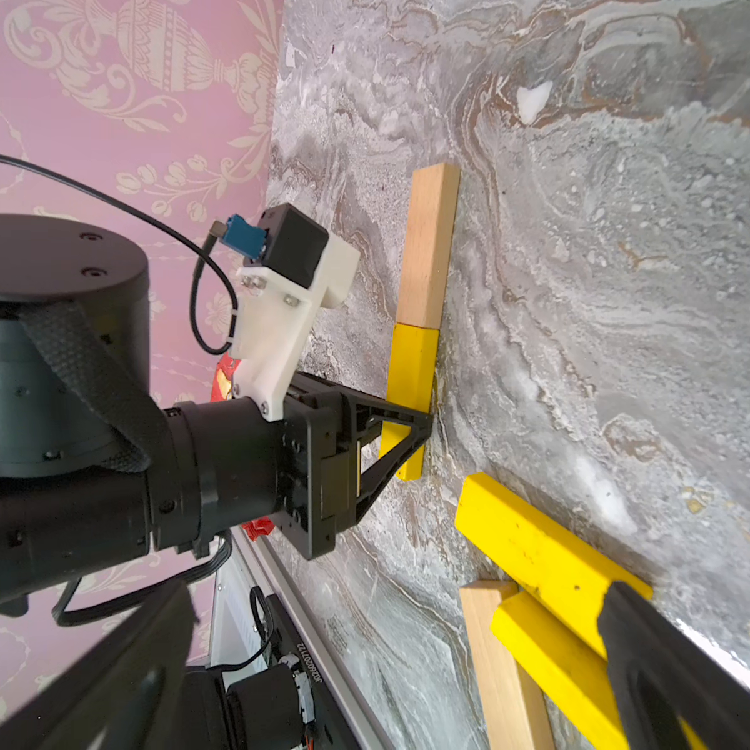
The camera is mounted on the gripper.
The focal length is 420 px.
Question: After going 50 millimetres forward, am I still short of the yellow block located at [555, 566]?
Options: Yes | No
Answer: Yes

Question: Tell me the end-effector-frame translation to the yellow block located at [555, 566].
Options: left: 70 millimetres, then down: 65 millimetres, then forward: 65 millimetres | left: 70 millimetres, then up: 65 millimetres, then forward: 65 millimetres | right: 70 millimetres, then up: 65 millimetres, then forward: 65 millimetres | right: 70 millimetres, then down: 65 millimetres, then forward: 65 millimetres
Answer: right: 70 millimetres, then down: 65 millimetres, then forward: 65 millimetres

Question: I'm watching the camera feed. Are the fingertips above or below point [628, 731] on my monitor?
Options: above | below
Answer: above

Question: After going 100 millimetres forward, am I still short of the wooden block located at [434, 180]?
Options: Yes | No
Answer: Yes

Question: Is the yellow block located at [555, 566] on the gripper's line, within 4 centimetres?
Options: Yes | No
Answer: No

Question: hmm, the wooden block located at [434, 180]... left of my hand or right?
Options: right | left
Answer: right

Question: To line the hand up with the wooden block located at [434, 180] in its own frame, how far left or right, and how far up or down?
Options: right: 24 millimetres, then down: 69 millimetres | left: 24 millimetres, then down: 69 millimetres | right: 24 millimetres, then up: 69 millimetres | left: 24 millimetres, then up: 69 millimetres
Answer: right: 24 millimetres, then up: 69 millimetres

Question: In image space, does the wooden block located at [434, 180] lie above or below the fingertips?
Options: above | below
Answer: above

